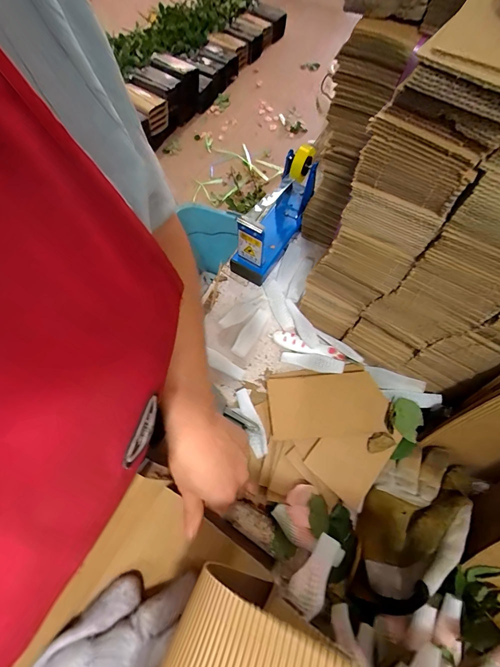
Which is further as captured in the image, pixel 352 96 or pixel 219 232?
pixel 219 232

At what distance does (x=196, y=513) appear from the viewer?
12.92 inches

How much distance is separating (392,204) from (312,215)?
0.278 meters

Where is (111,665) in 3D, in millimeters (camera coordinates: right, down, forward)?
(-112, 269, 266)

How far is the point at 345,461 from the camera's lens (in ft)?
1.296

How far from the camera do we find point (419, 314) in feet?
1.158

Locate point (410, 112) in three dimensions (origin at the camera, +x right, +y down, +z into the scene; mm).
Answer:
(108, -149, 222)

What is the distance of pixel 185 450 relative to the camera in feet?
0.989

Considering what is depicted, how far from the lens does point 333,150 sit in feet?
1.404

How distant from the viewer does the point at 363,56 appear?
34.1 cm

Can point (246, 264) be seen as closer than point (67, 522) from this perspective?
No

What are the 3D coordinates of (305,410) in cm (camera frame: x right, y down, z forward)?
(7.1, 9.9, 42.1)

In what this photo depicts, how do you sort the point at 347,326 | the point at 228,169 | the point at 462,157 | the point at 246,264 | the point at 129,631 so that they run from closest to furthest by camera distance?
the point at 462,157 < the point at 129,631 < the point at 347,326 < the point at 246,264 < the point at 228,169

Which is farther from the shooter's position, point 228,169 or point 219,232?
point 228,169

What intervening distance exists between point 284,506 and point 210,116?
2628 mm

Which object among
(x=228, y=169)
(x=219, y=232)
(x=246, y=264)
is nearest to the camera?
(x=246, y=264)

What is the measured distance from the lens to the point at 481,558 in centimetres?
34.1

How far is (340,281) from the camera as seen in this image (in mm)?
386

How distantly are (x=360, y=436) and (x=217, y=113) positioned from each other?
2.646m

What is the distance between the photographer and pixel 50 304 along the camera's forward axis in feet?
0.458

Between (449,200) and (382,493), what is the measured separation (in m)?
0.338

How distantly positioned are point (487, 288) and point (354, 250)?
120 mm

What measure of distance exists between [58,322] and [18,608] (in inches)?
4.83
